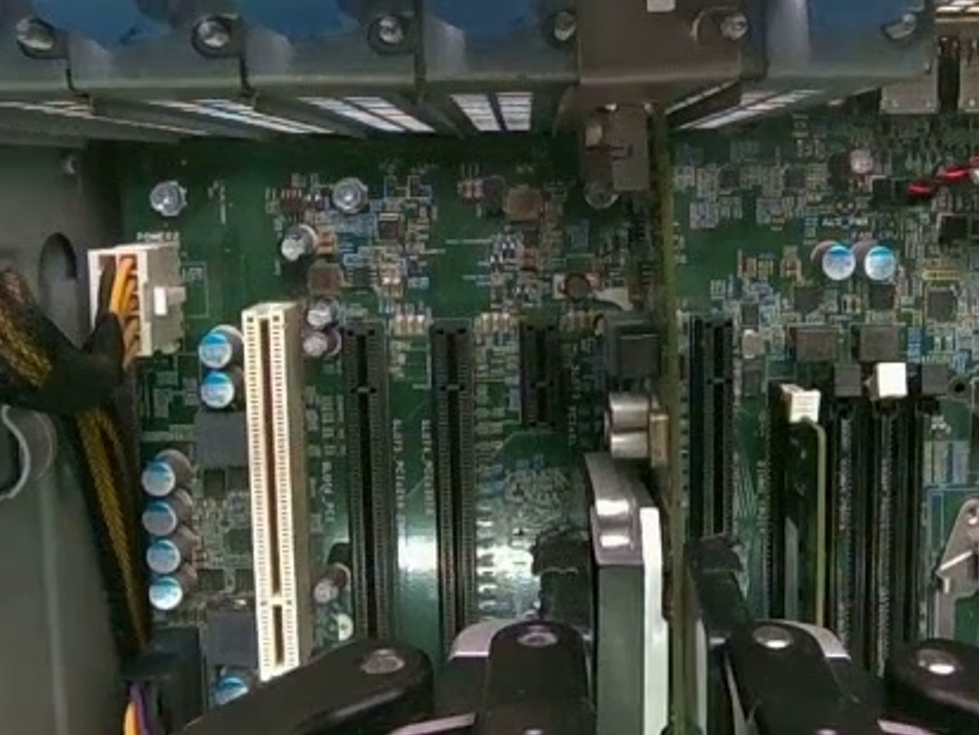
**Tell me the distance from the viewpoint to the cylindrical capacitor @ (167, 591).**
215 millimetres

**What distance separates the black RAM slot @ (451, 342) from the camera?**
217 millimetres

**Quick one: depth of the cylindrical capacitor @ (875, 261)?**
220 millimetres

